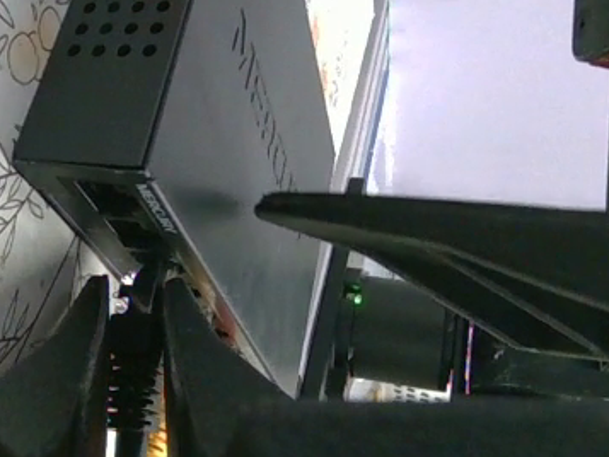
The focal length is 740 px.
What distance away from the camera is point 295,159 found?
0.216m

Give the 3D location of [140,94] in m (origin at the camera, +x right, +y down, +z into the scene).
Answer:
(-0.027, -0.022, 0.119)

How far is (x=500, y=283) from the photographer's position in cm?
16.1

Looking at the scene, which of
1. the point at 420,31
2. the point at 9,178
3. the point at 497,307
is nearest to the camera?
the point at 9,178

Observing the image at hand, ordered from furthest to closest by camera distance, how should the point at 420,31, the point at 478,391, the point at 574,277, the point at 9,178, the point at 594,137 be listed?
the point at 594,137 → the point at 420,31 → the point at 478,391 → the point at 574,277 → the point at 9,178

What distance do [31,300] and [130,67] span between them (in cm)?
4.6

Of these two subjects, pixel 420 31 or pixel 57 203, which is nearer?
pixel 57 203

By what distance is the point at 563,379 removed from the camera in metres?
0.405

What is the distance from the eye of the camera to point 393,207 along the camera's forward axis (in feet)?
0.501

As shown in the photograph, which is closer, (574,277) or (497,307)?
(574,277)

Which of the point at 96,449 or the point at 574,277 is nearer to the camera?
the point at 96,449

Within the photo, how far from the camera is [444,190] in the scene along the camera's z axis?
81.4cm

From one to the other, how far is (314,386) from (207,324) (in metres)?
0.305

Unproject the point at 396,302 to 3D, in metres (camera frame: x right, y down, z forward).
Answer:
(0.051, 0.042, 0.447)

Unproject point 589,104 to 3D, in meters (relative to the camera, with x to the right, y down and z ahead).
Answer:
(0.245, -0.110, 0.703)

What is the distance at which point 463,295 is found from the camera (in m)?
0.181

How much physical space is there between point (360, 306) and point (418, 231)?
0.985 feet

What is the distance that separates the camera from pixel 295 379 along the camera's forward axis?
0.251 meters

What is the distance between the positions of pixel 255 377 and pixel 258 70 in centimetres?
9.6

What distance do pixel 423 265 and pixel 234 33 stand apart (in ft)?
0.215

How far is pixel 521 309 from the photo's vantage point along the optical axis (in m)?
0.179

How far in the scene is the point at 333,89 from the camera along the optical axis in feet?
1.388
